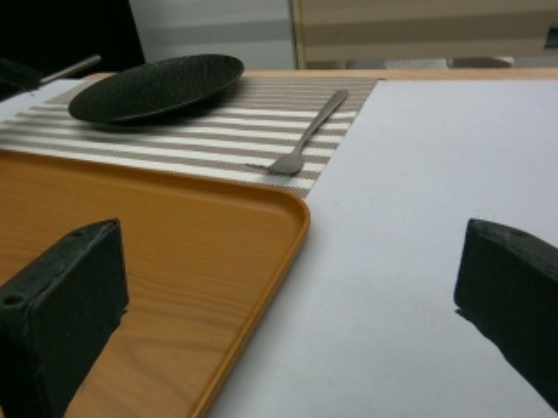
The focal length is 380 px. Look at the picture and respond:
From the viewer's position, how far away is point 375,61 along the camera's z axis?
1.41 m

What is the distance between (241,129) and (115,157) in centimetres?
11.8

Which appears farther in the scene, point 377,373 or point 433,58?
point 433,58

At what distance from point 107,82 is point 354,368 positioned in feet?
1.55

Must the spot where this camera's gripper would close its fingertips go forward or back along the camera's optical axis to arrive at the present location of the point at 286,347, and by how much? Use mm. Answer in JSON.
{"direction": "forward", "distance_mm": 52}

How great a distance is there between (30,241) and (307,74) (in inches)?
13.72

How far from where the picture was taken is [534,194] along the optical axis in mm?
228

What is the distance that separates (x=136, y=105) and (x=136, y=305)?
310 mm

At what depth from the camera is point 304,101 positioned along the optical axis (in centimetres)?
38.8

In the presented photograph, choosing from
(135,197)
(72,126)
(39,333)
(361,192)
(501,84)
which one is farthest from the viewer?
(72,126)

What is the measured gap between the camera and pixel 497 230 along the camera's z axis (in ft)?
0.29

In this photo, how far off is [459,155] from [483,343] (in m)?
0.15

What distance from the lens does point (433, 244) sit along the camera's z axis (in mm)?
205

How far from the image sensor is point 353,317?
17.4 centimetres

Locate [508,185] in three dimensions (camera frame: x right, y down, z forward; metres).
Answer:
(0.139, -0.014, 0.238)

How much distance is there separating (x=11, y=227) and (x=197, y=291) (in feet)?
0.56

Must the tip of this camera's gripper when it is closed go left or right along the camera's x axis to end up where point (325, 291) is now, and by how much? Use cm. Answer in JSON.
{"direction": "right", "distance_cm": 2.1}

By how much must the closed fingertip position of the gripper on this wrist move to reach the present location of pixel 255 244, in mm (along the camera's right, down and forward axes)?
(-16, 14, 105)

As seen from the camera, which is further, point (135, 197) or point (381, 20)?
point (381, 20)

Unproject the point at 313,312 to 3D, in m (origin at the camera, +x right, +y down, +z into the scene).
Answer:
(0.016, 0.049, 0.179)

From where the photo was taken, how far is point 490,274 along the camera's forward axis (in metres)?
0.09

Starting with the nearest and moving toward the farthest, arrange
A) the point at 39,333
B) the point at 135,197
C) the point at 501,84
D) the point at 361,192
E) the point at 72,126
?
1. the point at 39,333
2. the point at 361,192
3. the point at 135,197
4. the point at 501,84
5. the point at 72,126

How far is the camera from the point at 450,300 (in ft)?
0.58

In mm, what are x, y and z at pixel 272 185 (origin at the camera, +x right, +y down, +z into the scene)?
(-5, -17, 271)

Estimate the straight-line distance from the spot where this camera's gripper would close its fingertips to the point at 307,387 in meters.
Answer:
0.07

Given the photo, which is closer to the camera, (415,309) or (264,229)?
(415,309)

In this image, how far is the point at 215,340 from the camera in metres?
0.17
